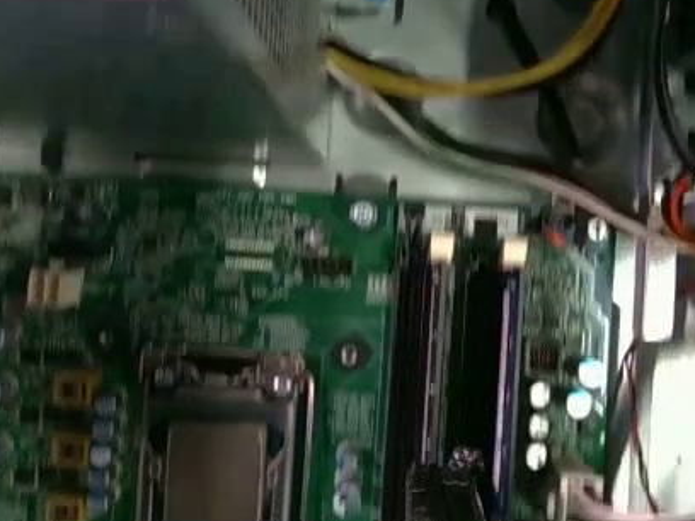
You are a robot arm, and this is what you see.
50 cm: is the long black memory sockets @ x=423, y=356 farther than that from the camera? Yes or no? No
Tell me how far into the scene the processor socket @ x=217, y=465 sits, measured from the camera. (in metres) 0.207 m
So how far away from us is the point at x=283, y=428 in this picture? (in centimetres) 20.8 cm
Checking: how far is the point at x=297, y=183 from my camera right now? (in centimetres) 21.7 cm
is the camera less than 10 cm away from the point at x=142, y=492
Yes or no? No
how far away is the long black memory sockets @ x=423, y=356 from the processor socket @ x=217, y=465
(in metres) 0.070 m
